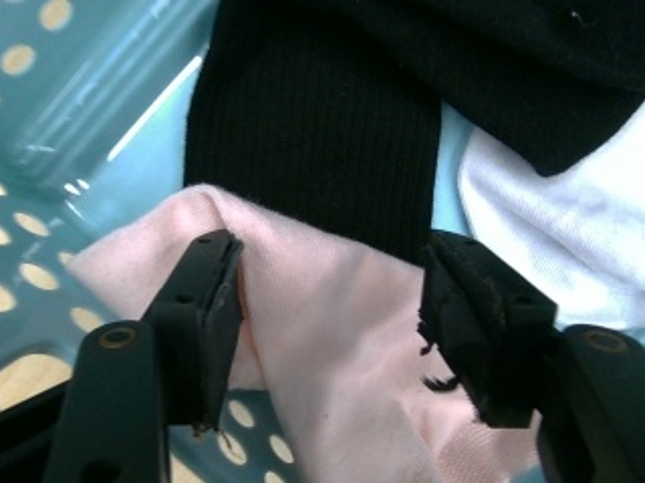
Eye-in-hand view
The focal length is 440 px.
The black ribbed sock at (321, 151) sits 13 cm from the camera.
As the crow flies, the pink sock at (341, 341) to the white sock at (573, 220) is 8 cm.
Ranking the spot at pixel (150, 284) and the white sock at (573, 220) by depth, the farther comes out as the white sock at (573, 220).
